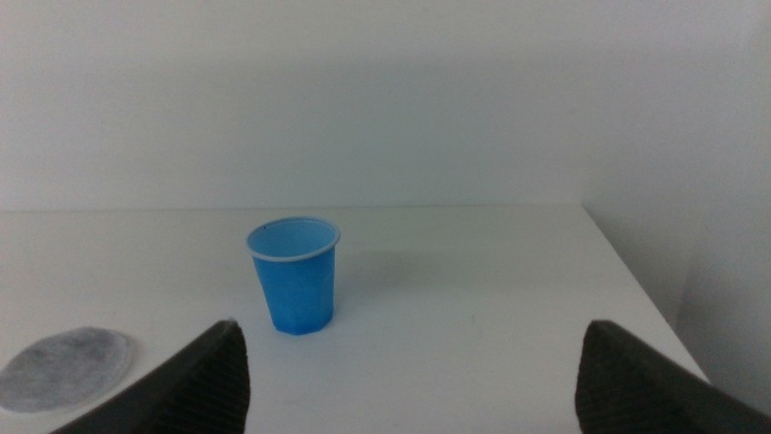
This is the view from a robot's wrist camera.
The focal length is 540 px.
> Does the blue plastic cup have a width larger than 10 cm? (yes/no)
no
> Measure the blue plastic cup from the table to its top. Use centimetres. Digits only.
7.6
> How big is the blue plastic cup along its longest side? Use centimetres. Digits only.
9.4
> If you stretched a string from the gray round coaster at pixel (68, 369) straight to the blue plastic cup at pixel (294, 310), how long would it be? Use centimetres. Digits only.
16.6
